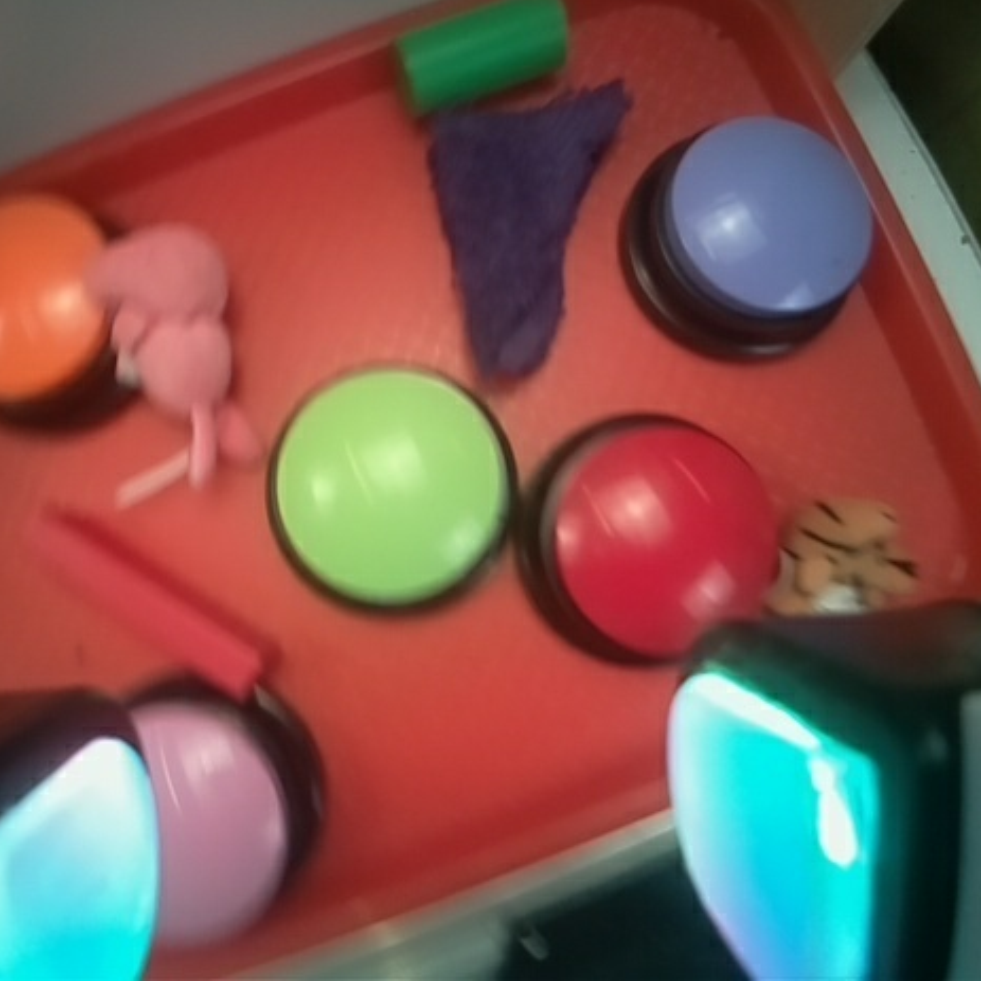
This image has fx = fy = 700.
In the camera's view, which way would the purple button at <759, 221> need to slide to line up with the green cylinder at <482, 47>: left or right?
Left
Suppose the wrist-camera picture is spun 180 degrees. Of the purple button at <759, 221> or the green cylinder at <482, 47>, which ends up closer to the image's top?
The purple button
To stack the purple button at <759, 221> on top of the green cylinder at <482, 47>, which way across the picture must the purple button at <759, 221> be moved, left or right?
Left
